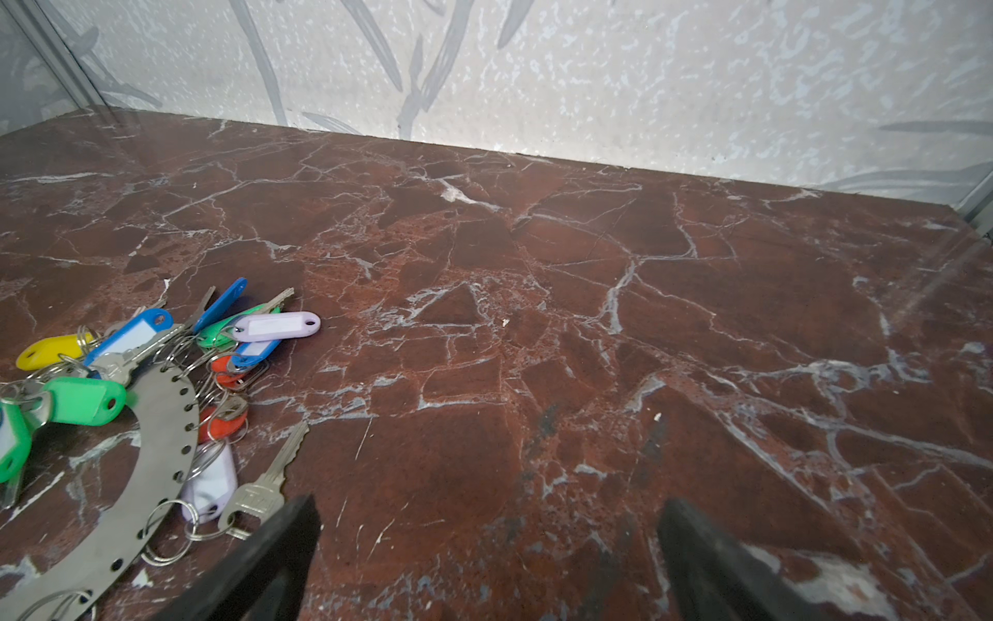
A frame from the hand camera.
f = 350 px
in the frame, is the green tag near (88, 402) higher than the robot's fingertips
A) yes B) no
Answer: A
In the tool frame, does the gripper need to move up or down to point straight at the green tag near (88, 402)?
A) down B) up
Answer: A
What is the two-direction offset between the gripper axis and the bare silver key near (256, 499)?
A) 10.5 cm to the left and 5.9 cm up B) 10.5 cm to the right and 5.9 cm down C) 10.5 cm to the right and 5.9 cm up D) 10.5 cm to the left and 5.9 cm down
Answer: D
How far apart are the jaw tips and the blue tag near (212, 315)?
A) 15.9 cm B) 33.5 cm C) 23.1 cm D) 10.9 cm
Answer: C
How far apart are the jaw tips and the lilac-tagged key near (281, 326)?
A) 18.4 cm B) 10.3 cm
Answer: A
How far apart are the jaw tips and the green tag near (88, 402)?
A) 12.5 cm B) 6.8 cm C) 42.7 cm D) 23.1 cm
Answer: D
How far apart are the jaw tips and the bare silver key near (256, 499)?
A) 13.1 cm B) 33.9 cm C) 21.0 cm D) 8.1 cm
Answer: A
